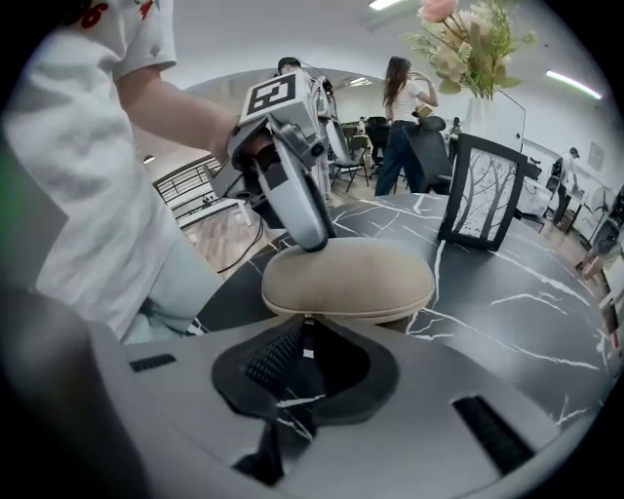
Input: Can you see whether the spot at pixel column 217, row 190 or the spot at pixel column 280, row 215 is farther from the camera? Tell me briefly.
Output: the spot at pixel column 217, row 190
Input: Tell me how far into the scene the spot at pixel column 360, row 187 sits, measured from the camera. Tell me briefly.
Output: Close to 229.0 cm.
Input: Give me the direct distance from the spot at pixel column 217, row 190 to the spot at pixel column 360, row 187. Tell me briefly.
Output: Approximately 249.0 cm.
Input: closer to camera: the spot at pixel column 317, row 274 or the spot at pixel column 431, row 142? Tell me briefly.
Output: The closer one is the spot at pixel column 317, row 274.
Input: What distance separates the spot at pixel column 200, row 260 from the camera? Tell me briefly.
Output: Roughly 25.5 cm.
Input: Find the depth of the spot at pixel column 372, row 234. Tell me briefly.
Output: Approximately 22.3 cm.
